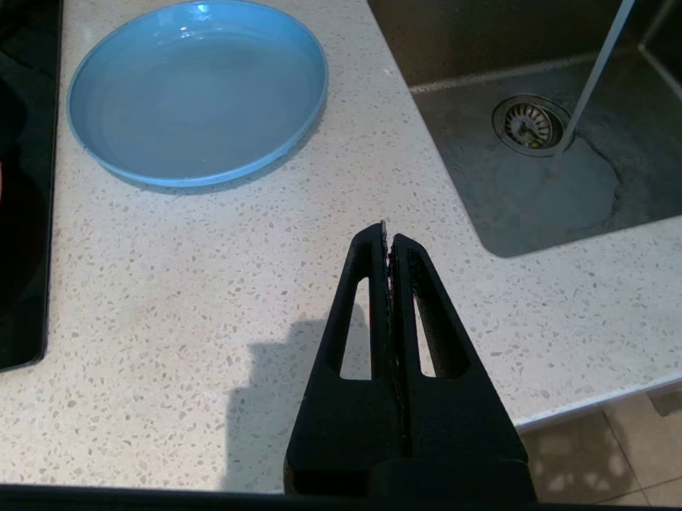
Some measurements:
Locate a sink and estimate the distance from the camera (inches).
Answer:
(665, 177), 23.6 in
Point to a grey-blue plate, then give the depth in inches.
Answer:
(196, 92), 14.9 in
